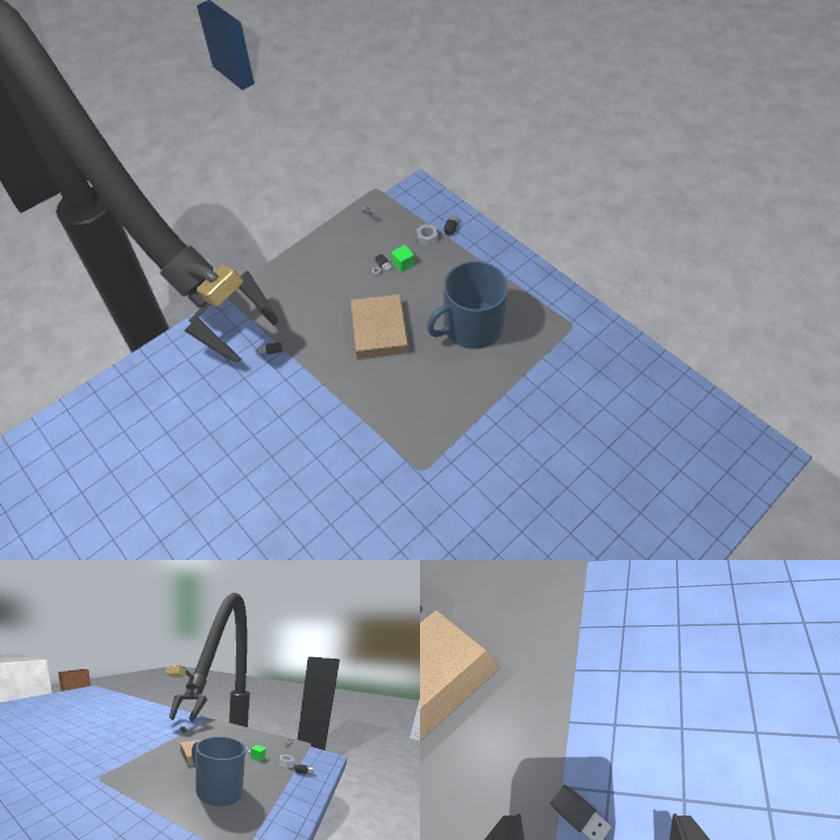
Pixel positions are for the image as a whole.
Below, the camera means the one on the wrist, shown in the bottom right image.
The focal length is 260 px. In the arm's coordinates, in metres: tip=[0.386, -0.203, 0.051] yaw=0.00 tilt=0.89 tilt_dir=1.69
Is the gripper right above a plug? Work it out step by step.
Plug: at (581, 815)
Spot straight below the gripper: (603, 827)
Gap right in the image: about -0.012 m
Gap up in the image: about 0.006 m
Image right, in the arm's axes = (cos(yaw), sin(yaw)) = (cos(0.00), sin(0.00)) = (1.000, 0.000)
Image up, in the arm's axes = (-sin(yaw), cos(yaw)) = (0.000, 1.000)
Move = gap right * image right + gap up * image up = -0.012 * (1.000, 0.000) + 0.006 * (0.000, 1.000) = (-0.012, 0.006) m
Goal = tip + move = (0.386, -0.203) + (-0.012, 0.006) = (0.374, -0.197) m
Length of the move = sqrt((-0.012)^2 + 0.006^2) = 0.013 m
Lined up (within 0.02 m)? 0.013 < 0.02, so yes
